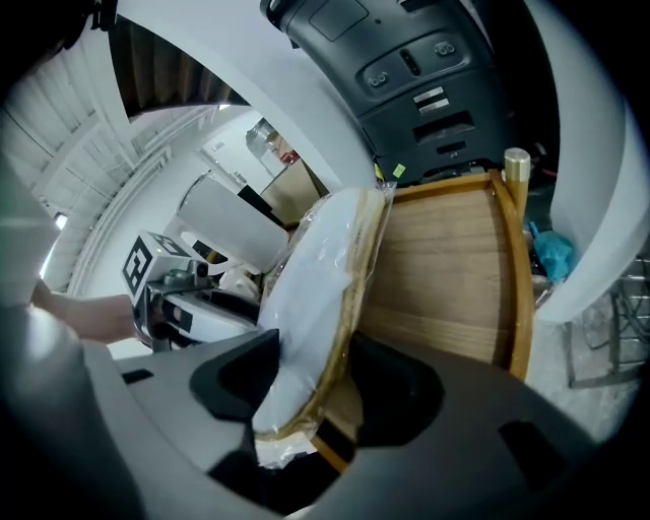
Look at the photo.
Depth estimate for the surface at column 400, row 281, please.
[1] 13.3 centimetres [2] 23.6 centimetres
1
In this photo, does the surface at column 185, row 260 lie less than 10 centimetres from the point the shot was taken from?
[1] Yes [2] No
2
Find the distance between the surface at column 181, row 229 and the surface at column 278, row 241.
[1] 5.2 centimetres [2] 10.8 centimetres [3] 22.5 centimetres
3
